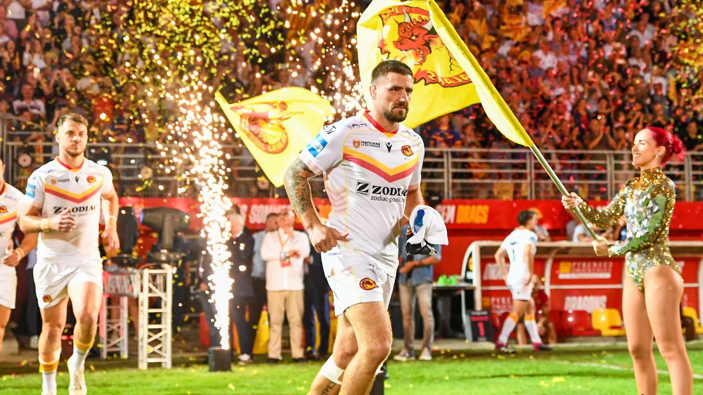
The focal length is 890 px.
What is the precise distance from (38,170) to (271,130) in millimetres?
2791

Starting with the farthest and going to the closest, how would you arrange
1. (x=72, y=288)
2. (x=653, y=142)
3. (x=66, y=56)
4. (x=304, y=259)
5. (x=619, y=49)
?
(x=619, y=49) → (x=66, y=56) → (x=304, y=259) → (x=72, y=288) → (x=653, y=142)

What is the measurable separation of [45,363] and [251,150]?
3216 millimetres

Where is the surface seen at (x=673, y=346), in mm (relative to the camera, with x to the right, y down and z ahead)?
(2361, 1093, 6500)

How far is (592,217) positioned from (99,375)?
711 centimetres

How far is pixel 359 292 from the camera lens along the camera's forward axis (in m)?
5.54

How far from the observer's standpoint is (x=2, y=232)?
9156mm

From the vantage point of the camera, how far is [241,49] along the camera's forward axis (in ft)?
58.3

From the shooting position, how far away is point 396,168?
584cm

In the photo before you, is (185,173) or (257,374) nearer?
(257,374)

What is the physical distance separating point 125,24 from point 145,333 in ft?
24.9

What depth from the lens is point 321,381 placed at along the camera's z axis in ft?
19.2

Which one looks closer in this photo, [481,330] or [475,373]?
[475,373]

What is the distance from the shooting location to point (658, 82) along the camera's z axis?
65.9 ft

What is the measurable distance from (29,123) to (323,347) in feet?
19.9

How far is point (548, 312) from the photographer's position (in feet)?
52.7

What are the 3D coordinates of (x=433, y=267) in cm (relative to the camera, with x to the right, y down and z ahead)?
(149, 128, 1611)

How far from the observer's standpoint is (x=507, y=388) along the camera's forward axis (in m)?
9.93

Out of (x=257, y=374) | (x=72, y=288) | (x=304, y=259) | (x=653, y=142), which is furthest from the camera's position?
(x=304, y=259)

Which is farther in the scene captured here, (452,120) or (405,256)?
(452,120)

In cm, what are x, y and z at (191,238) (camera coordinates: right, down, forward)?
(-267, 68, 1480)

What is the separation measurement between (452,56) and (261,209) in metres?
8.53

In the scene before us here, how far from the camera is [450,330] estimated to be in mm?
16250
